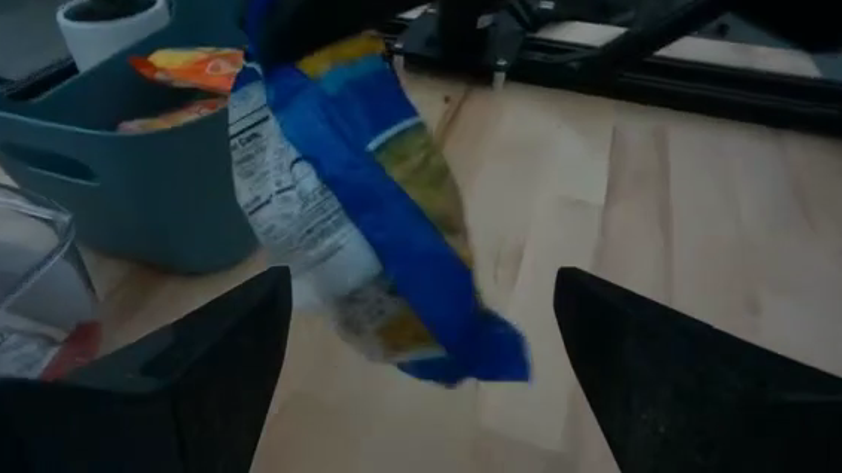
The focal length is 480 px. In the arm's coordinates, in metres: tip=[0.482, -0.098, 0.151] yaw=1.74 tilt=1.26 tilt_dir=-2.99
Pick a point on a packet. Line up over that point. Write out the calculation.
Packet: pixel (354, 220)
Spot straight below the gripper: (432, 293)
Gap right in the picture: about -0.018 m
Gap up in the picture: about 0.002 m
Picture right, in the arm's axes = (cos(yaw), sin(yaw)) = (cos(1.74), sin(1.74)) = (-0.168, 0.986)
Picture up, in the arm's axes = (-sin(yaw), cos(yaw)) = (-0.986, -0.168)
Move = gap right * picture right + gap up * picture up = -0.018 * (-0.168, 0.986) + 0.002 * (-0.986, -0.168) = (0.001, -0.018) m
Target = tip + move = (0.482, -0.098) + (0.001, -0.018) = (0.483, -0.116) m
Distance to move = sqrt(0.001^2 + (-0.018)^2) = 0.018 m
Lined up before the move (within 0.02 m)? 0.018 < 0.02, so yes
